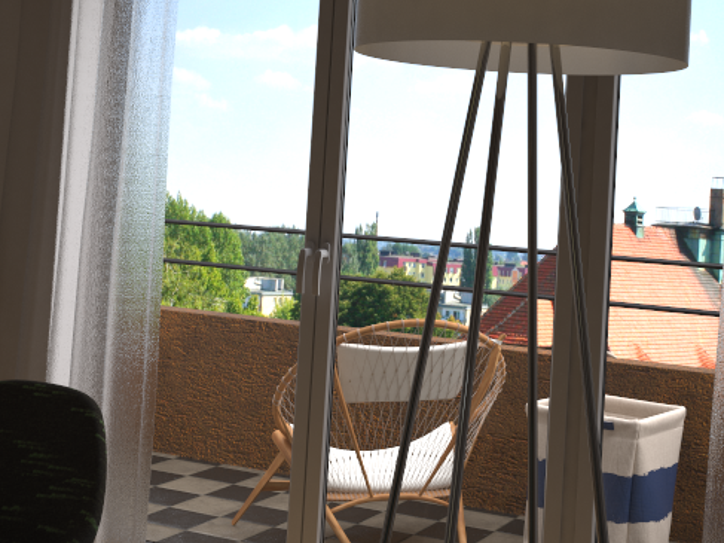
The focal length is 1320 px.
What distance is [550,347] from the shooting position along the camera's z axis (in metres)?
3.67

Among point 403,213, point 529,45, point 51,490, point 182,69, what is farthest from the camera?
point 182,69

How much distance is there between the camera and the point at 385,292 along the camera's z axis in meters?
3.89

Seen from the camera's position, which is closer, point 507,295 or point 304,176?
point 507,295

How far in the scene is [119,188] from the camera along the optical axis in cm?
391

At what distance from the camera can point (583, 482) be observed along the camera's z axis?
3637 mm

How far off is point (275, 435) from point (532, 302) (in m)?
2.27

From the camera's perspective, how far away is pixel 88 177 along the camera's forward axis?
13.0 feet

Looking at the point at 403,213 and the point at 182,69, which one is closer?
the point at 403,213

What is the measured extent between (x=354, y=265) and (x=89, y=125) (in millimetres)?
925

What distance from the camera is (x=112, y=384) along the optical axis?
12.9 feet

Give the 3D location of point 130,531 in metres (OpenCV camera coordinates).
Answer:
(-0.68, 0.76, 4.01)

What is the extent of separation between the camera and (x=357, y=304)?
3935mm

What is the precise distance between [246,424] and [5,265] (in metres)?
0.90

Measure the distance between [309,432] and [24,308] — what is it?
3.13 feet

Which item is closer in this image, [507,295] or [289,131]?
[507,295]

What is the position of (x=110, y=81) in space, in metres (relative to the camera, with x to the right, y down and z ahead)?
(-0.76, -0.57, 3.95)

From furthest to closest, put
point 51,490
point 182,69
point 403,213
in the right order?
point 182,69, point 403,213, point 51,490

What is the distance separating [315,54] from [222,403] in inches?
44.0

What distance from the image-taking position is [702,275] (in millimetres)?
3476

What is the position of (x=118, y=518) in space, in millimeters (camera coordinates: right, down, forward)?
(-710, 712, 3977)

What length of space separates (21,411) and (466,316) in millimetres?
1533

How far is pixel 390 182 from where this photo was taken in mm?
3869
